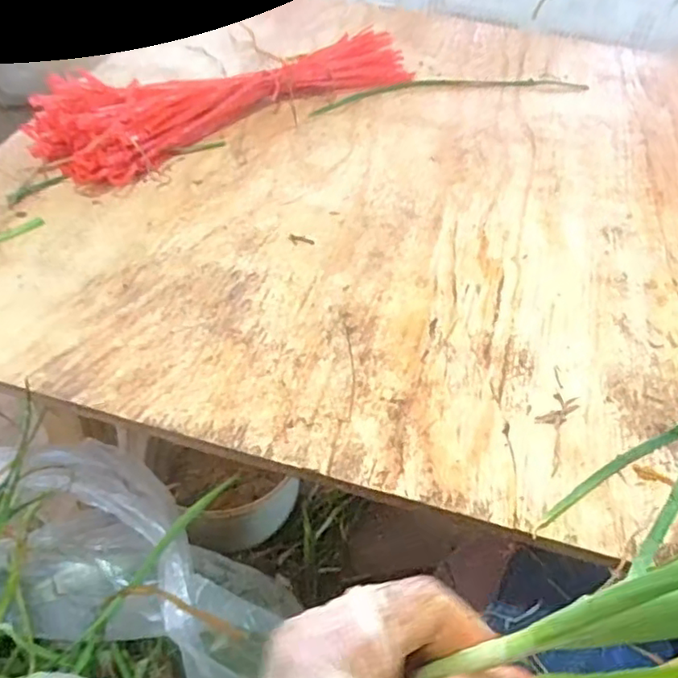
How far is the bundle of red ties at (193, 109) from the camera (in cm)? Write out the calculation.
Opposite edges: (27, 134), (412, 77)
Physical span ≈ 34.4 cm
Apparent span = √((412 − 27)² + (134 − 77)²) = 389 px
Focal length ≈ 610 px
Distance = focal length × physical span / apparent span = 610 × 34.4 / 389 = 53.9 cm
